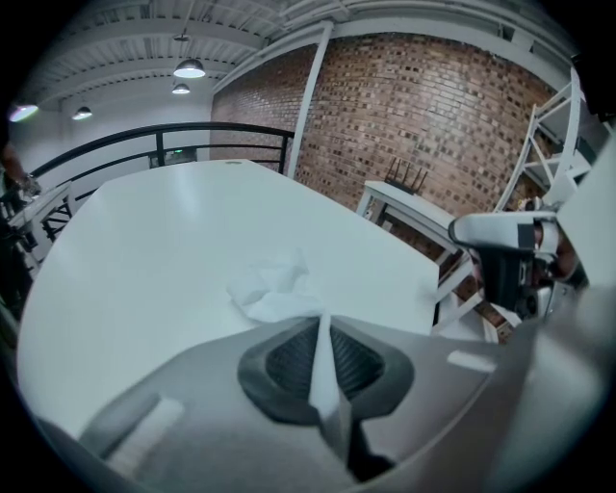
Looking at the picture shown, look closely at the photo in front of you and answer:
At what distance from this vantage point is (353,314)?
12.4 centimetres

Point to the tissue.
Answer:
[277, 291]

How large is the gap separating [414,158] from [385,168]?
0.26 meters

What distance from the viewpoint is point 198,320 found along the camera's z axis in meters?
0.09

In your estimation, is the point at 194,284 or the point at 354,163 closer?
the point at 194,284

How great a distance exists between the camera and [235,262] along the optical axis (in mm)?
142

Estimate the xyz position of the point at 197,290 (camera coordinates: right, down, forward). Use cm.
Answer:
(-10.2, 4.1, 10.6)

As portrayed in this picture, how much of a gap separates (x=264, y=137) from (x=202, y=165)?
2.22m

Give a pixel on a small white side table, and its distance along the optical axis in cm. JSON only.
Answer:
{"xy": [403, 203], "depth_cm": 66.4}

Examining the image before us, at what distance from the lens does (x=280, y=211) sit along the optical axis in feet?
0.81

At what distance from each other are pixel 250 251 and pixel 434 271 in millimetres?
283

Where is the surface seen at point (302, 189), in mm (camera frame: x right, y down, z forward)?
(-25, -145, 366)

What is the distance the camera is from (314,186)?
170.2cm

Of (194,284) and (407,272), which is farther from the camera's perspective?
(407,272)

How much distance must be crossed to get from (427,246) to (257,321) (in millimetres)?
1475

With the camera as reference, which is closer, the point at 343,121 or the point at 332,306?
the point at 332,306

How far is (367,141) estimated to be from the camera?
3.731 ft

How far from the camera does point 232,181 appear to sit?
0.32 meters

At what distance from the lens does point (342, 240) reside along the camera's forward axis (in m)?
0.22
